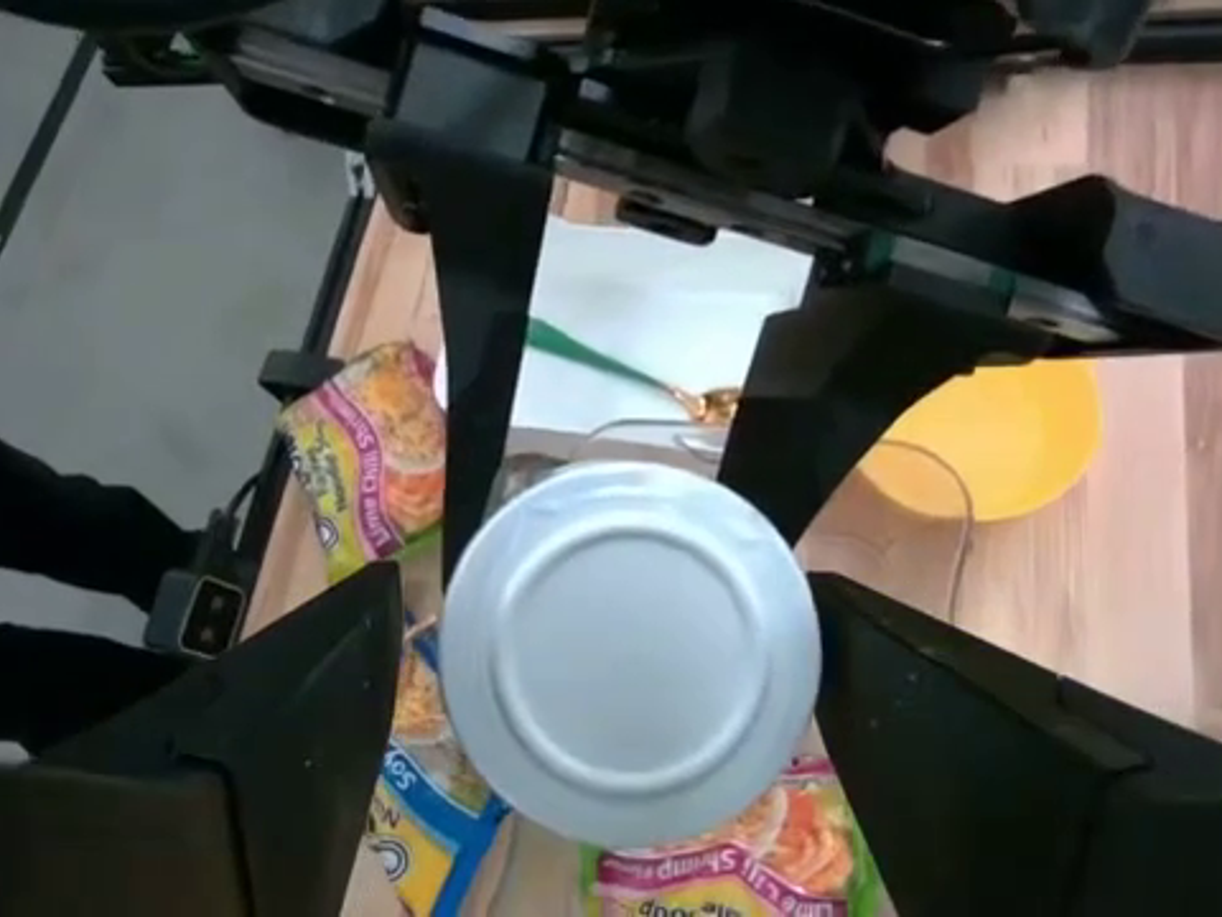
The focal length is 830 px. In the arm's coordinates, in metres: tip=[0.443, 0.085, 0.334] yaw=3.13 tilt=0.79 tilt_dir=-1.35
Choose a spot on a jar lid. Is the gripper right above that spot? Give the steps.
Jar lid: pixel (632, 653)
Going straight down, the gripper lands at: (608, 601)
Error right in the picture ≈ 0.004 m
Error up in the picture ≈ -0.009 m
Picture right, in the arm's axes = (cos(yaw), sin(yaw)) = (cos(3.13), sin(3.13)) = (-1.000, 0.012)
Picture up, in the arm's axes = (-sin(yaw), cos(yaw)) = (-0.012, -1.000)
Move = error right · picture right + error up · picture up = 0.004 · (-1.000, 0.012) + (-0.009) · (-0.012, -1.000) = (-0.004, 0.009) m
Goal = tip + move = (0.443, 0.085) + (-0.004, 0.009) = (0.439, 0.094) m
Distance to move = √((-0.004)² + 0.009²) = 0.010 m
Lined up (within 0.02 m)? 0.010 < 0.02, so yes
